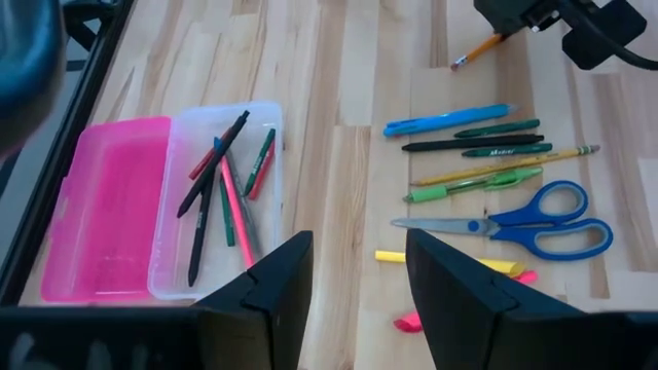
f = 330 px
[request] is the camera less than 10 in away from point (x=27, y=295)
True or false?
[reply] False
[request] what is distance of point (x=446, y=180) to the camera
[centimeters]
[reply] Around 35.1 cm
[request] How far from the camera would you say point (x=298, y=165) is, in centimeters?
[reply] Around 38.9 cm
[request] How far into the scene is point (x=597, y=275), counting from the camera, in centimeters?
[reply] Around 29.8 cm
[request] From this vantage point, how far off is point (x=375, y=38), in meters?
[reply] Around 0.431 m
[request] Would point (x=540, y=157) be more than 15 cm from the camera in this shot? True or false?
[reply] True
